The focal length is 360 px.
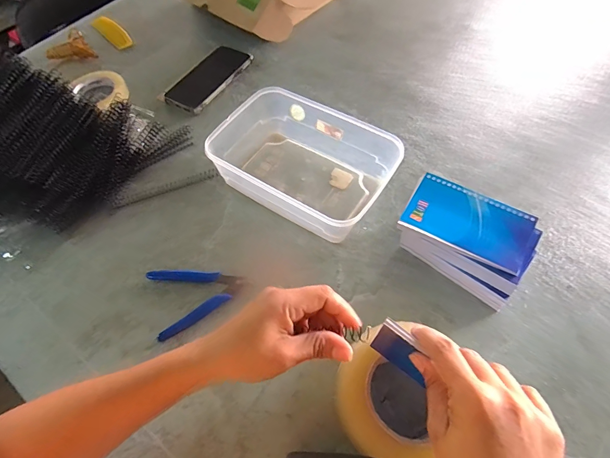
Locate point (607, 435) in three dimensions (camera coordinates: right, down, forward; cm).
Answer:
(28.9, 19.8, 35.3)

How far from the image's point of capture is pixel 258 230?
479 millimetres

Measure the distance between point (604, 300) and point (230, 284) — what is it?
1.421 feet

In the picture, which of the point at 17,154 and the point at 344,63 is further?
the point at 344,63

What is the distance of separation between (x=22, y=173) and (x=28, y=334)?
0.202 meters

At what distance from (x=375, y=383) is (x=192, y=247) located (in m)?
0.280

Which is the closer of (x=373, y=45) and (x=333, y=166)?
(x=333, y=166)

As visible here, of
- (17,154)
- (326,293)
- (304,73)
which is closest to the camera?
(326,293)

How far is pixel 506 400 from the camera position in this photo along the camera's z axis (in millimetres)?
219

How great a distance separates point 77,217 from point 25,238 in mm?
76

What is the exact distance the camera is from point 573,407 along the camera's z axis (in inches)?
14.42

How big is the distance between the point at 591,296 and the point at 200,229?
48.4cm

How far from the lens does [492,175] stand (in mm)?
531

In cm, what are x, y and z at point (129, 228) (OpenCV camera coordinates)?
(-24.4, -0.1, 48.1)

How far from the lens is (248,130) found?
1.762 ft

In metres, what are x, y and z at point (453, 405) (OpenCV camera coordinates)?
(0.093, 0.110, 0.226)

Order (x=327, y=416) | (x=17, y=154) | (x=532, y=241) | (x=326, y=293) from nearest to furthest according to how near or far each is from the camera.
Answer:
1. (x=326, y=293)
2. (x=327, y=416)
3. (x=532, y=241)
4. (x=17, y=154)

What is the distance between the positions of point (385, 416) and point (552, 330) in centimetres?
21.3

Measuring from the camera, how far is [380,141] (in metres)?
0.491

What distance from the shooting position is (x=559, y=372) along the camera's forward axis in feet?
1.260

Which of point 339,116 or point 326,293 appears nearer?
point 326,293

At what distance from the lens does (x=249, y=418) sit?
1.177 feet

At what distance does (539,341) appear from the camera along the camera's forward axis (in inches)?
15.75
